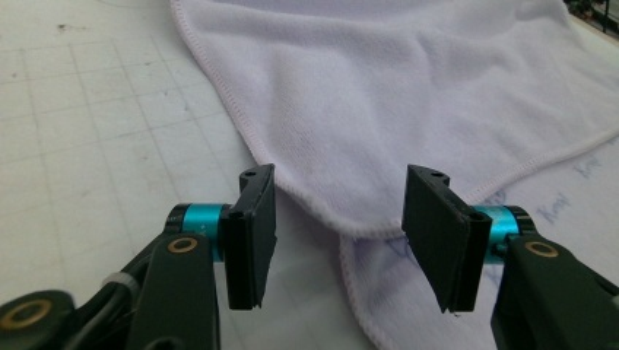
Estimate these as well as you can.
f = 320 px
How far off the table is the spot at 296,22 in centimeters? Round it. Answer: Its height is 2cm.
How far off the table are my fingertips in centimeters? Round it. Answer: I'd estimate 2cm.
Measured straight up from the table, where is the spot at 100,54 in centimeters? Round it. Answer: It's 0cm up.
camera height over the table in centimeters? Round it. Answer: The camera is at 11cm.
